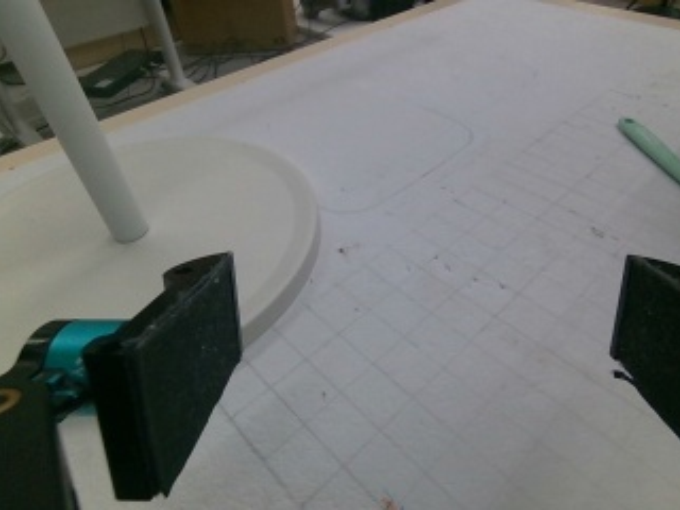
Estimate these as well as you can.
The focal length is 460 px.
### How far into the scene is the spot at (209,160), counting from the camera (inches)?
12.5 in

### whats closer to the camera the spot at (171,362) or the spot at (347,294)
the spot at (171,362)

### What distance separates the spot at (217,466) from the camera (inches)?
6.9 in

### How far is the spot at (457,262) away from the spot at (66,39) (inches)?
74.2 in

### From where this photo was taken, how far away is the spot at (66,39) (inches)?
65.1 in

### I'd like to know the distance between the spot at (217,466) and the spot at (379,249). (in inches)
5.2 in

